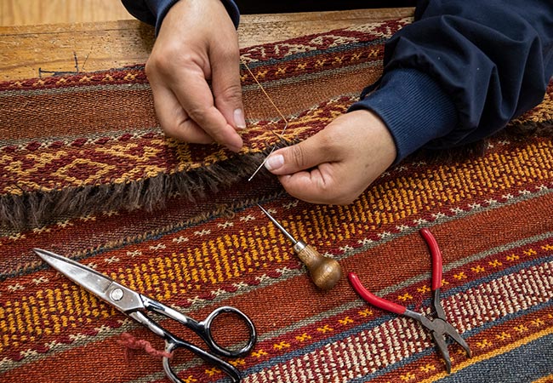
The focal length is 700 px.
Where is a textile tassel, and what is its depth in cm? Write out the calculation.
Pixel: (141, 345)
Endpoints: (119, 339), (172, 356)
Size in pixels = sqrt((172 - 119)^2 + (356 - 339)^2) = 56 px
Real size: about 5.2 cm
Depth = focal length * real size / size in pixels = 700 * 5.2 / 56 = 65.0 cm
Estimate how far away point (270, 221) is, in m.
0.717
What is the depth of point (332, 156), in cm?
66.8
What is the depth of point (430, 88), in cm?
68.3
